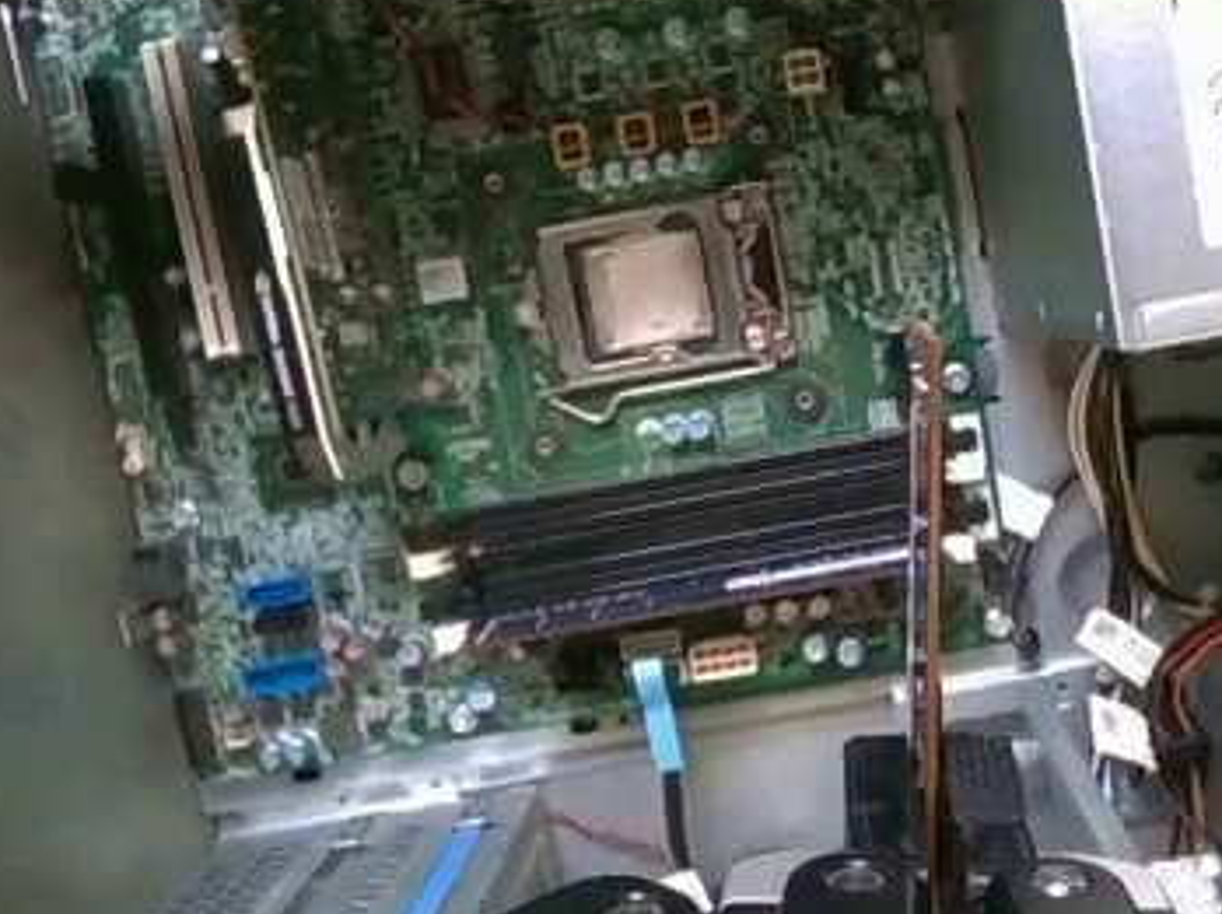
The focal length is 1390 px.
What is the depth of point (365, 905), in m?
0.347
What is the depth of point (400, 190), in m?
0.387
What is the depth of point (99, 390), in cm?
38.9
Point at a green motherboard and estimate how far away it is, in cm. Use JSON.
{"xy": [600, 169], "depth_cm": 38.6}
